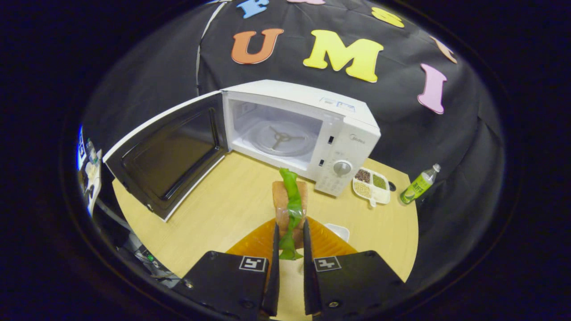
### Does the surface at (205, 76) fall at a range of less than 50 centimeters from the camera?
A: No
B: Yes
A

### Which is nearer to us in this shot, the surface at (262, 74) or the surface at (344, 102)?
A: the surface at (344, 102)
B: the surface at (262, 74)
A

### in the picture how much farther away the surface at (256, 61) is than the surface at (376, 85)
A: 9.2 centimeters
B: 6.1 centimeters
A

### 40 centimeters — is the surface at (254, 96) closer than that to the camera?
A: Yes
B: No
A

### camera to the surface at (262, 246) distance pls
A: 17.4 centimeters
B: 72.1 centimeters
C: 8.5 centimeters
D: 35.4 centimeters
C

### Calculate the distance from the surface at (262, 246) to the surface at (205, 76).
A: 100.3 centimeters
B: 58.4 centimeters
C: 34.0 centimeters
A

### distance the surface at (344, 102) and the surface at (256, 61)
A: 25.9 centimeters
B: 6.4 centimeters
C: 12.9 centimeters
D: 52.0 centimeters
D

